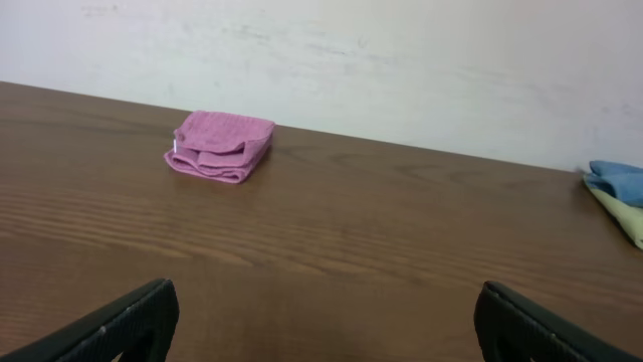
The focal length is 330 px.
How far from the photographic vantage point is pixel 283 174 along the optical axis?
18.69 inches

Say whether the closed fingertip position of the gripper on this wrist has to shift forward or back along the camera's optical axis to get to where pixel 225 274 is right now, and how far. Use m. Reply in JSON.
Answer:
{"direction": "forward", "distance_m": 0.211}

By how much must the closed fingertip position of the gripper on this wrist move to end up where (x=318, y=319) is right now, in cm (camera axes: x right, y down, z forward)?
(-0.4, 8.6, 18.8)

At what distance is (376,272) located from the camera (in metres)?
0.342

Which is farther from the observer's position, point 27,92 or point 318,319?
point 27,92

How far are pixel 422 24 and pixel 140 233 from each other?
53.1cm

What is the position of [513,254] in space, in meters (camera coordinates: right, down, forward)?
(0.237, 0.091, 0.405)

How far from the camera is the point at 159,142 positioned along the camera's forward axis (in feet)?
1.617

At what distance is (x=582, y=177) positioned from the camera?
2.156 feet

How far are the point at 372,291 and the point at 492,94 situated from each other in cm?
47.9

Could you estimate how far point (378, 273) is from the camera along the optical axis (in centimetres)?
34.1

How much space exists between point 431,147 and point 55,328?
61.8cm

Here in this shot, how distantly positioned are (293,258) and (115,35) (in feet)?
1.712

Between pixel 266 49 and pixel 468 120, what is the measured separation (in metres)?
0.403

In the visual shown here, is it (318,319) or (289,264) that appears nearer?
(318,319)

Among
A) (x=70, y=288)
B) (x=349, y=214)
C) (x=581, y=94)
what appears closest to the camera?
(x=70, y=288)

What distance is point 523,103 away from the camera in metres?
0.615

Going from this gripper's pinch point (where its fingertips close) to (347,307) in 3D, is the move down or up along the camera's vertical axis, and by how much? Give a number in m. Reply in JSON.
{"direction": "down", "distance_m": 0.081}

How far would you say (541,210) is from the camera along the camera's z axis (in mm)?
512

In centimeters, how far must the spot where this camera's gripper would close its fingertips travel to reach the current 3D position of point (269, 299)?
21.5

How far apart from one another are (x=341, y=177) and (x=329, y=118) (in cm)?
18.2

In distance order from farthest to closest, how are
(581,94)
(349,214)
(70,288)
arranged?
1. (581,94)
2. (349,214)
3. (70,288)

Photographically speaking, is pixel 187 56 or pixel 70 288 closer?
pixel 70 288

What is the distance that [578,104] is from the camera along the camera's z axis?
615mm

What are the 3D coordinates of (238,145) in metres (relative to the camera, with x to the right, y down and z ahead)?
(-0.111, -0.047, 0.424)

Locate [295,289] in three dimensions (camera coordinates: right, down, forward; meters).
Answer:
(-0.027, 0.100, 0.306)

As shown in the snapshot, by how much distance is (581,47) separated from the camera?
568 mm
